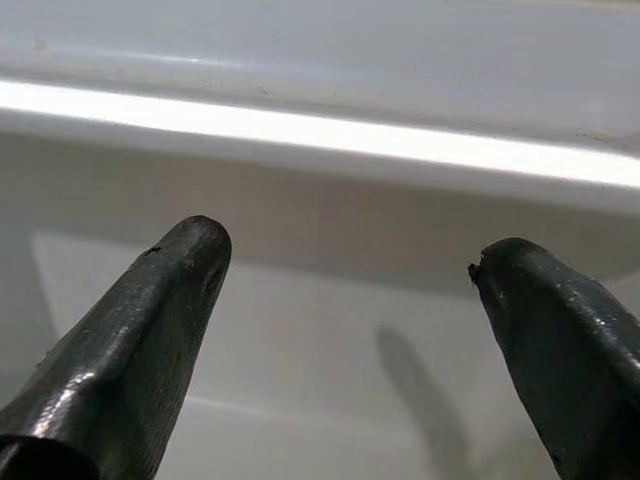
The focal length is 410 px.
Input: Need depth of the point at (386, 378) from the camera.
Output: Roughly 20.0 cm
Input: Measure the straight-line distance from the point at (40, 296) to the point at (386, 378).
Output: Roughly 17.5 cm
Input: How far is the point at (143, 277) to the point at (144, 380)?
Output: Roughly 1.7 cm
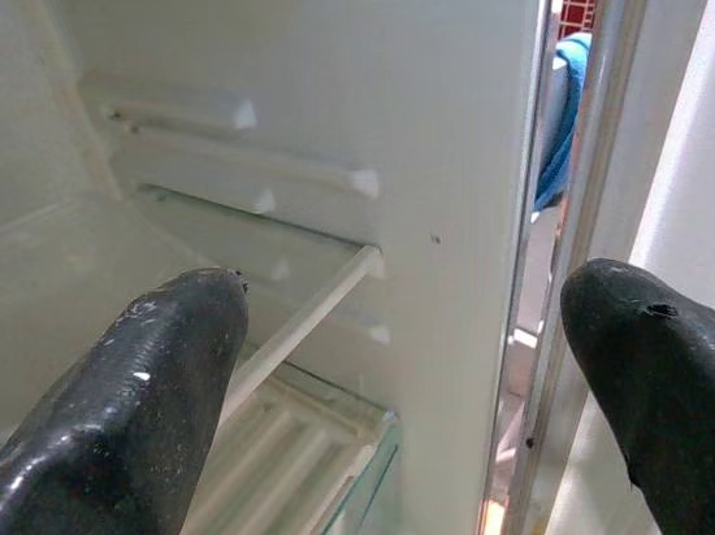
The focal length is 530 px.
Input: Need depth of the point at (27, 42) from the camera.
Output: Roughly 37.4 cm
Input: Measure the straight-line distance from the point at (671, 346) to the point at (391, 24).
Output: Roughly 20.9 cm
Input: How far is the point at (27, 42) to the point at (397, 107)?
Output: Roughly 28.1 cm
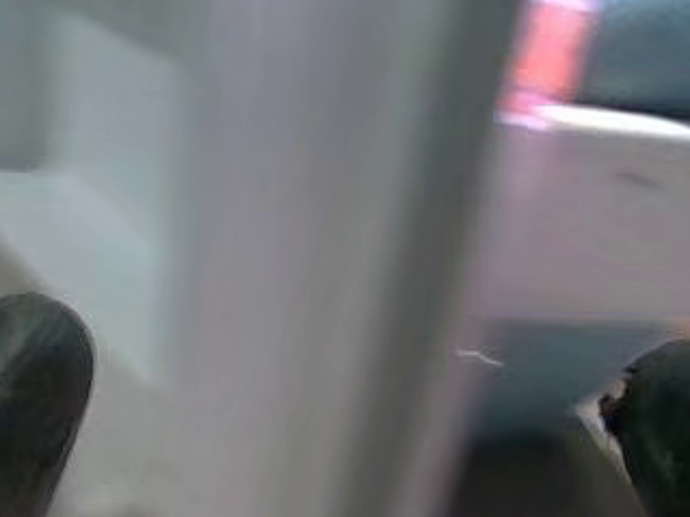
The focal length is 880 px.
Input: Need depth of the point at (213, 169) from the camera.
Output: Roughly 26.6 cm
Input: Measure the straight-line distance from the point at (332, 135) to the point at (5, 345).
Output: Roughly 20.8 cm
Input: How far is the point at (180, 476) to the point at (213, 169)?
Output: Roughly 11.9 cm
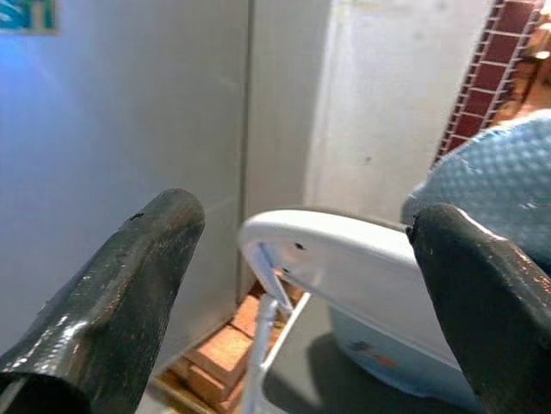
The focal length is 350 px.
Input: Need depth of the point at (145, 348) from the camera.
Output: Roughly 7.2 cm
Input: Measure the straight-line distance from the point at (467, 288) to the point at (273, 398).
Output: Roughly 46.7 cm
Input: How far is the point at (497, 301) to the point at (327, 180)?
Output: Roughly 90.6 cm
